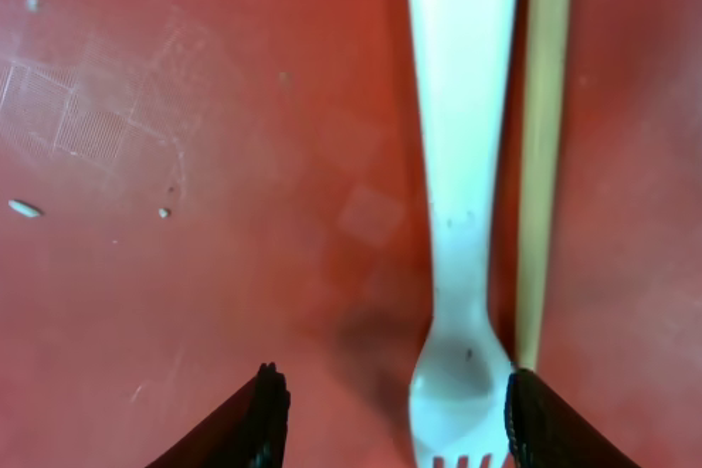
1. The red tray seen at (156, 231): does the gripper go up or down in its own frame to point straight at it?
up
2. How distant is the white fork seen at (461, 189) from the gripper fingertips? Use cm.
4.5
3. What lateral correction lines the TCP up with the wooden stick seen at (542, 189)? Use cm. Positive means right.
3.3
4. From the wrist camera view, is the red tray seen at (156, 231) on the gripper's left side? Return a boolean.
True
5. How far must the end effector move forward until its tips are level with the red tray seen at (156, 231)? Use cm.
2.5
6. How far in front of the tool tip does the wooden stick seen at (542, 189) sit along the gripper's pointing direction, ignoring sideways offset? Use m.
0.026
